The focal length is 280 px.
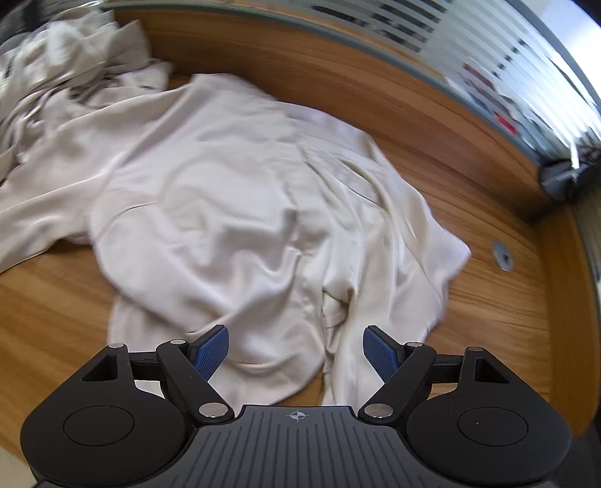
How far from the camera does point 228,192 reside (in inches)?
10.49

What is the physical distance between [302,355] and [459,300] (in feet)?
0.730

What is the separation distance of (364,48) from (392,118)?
124mm

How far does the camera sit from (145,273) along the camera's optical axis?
0.677 feet

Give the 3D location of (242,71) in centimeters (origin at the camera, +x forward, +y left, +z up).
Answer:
(34.0, 8.6, 26.6)

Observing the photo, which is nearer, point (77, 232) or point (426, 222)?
point (77, 232)

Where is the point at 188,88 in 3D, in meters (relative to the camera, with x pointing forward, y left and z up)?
(0.282, 0.140, 0.205)

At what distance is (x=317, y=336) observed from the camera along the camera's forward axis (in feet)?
0.771

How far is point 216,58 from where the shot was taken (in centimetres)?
31.9

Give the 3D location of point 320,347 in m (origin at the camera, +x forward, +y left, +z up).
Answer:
(0.232, -0.017, -0.082)

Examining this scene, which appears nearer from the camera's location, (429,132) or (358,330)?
(358,330)

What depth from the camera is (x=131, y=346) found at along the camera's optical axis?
185 millimetres

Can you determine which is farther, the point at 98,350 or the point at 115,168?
the point at 115,168

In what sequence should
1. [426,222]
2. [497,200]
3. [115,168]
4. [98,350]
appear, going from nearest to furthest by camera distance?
1. [98,350]
2. [115,168]
3. [426,222]
4. [497,200]

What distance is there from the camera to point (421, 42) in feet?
0.872

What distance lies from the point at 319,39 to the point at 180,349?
0.378m

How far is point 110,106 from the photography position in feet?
0.786

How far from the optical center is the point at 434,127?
369 mm

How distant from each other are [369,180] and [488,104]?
0.830 feet

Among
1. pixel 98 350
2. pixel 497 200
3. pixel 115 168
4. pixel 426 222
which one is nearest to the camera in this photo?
pixel 98 350

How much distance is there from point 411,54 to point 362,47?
0.225 feet

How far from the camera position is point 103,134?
24.0cm

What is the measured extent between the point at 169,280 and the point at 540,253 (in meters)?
0.668
